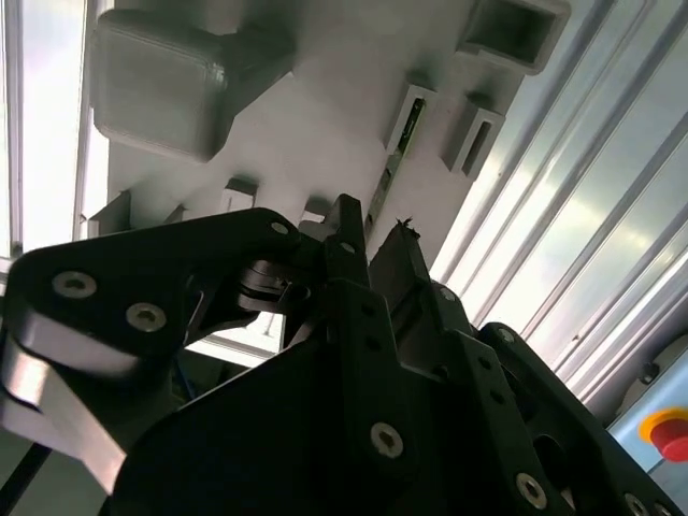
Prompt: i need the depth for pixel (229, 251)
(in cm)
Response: 9.4 centimeters

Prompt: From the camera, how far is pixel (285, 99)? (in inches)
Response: 8.9 inches

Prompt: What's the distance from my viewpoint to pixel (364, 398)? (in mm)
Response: 68 millimeters

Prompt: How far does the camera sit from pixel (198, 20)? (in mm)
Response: 209 millimeters

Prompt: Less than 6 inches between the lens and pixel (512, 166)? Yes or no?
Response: No

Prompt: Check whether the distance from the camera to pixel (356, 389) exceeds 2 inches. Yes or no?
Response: Yes

